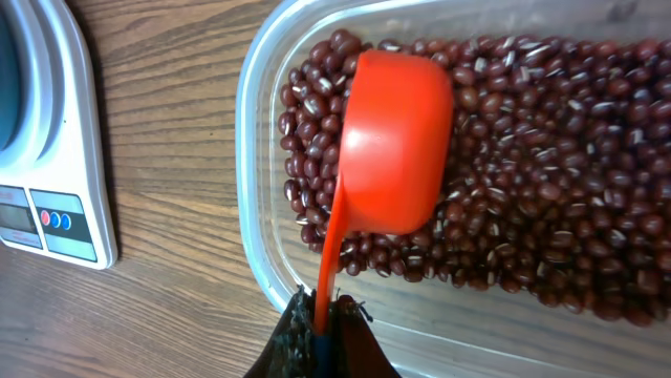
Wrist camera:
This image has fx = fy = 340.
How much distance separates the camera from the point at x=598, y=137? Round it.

~12 cm

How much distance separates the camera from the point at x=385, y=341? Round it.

~19 cm

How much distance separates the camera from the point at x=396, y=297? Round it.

~18 cm

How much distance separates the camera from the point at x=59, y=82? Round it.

~23 cm

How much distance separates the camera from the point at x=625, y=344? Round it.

~14 cm

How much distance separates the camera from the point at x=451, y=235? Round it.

~13 cm

